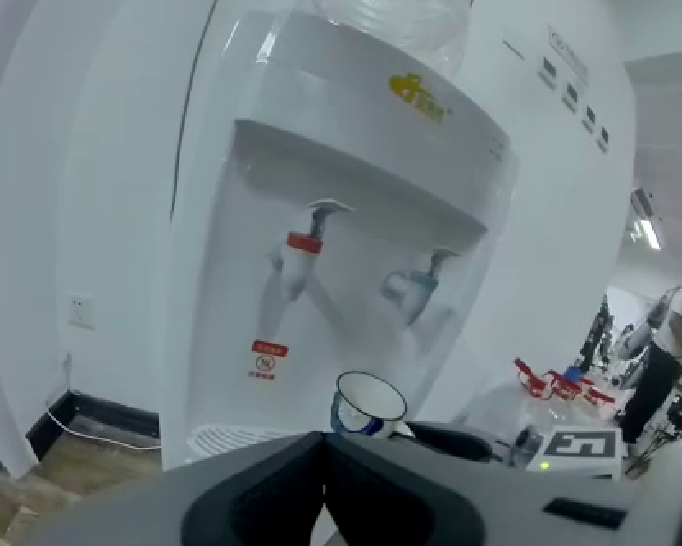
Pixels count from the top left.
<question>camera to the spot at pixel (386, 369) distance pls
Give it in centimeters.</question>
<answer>About 28.3 cm</answer>
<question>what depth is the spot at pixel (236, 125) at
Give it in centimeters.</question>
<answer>About 15.3 cm</answer>
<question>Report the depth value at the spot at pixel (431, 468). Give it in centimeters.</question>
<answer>About 6.1 cm</answer>
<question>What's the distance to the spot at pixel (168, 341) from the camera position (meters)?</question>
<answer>About 0.171 m</answer>
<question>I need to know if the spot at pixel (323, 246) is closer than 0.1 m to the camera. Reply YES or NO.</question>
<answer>NO</answer>
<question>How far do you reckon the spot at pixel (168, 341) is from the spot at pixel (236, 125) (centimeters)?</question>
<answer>About 17.7 cm</answer>
